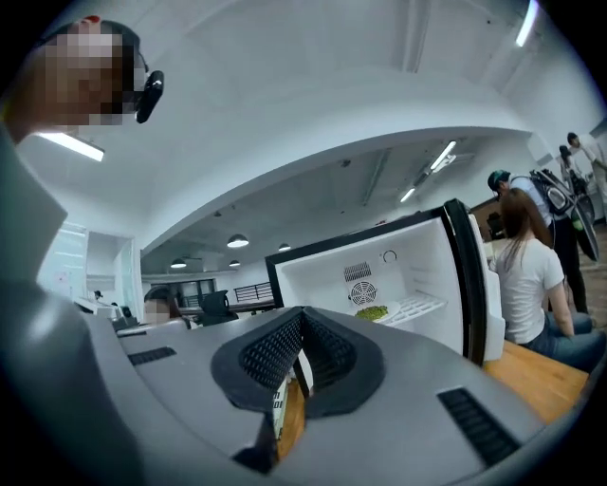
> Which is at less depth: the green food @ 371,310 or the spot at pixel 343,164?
the green food @ 371,310
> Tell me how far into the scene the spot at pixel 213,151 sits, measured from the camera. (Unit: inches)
61.2 in
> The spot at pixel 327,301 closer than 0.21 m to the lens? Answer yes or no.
no
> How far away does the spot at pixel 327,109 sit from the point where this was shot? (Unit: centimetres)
124.2 cm
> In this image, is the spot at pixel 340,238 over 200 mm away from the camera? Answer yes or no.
yes
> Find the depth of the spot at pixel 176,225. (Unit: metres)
1.629 m
